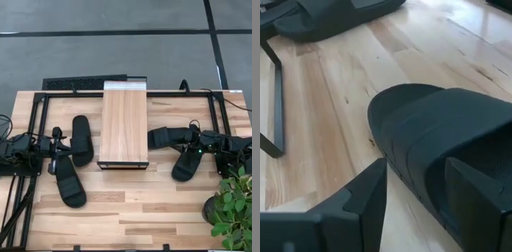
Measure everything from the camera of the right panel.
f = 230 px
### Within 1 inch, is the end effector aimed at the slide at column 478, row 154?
no

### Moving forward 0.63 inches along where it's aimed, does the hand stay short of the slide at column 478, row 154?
yes

